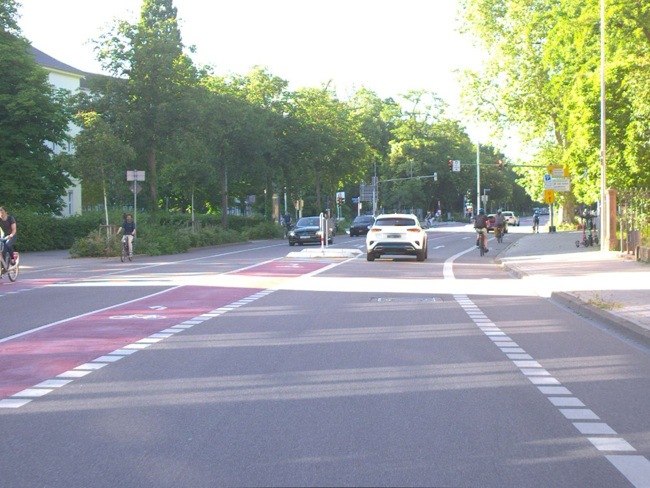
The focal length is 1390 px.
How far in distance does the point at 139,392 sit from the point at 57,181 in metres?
55.0

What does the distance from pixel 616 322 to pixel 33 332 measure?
7775 mm

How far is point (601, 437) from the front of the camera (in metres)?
9.72

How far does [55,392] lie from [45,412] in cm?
119

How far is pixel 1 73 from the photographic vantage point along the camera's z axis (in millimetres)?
66346

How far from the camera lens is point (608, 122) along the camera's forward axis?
156 feet

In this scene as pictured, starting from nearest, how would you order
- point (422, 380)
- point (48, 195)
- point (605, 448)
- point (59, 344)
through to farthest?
1. point (605, 448)
2. point (422, 380)
3. point (59, 344)
4. point (48, 195)

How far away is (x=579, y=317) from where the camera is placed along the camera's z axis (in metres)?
20.6

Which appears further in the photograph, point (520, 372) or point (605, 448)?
point (520, 372)

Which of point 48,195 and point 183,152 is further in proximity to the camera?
point 48,195

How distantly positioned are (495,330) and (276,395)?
23.4ft

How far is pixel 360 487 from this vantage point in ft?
25.8

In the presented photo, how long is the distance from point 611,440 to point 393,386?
10.3ft

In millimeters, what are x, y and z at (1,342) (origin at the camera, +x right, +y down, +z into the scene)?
(-3813, 1147, 16443)

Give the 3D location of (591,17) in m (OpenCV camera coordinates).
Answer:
(11.77, -9.93, 61.33)

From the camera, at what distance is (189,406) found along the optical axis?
1105 cm

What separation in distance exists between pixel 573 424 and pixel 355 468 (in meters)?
2.56

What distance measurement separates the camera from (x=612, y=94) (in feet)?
157

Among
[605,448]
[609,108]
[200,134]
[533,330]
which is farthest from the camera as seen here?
[200,134]

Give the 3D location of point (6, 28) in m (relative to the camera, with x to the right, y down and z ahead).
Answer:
(-15.29, -10.28, 66.96)

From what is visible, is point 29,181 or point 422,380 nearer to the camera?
point 422,380

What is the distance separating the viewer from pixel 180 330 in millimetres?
18102

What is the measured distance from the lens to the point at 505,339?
673 inches
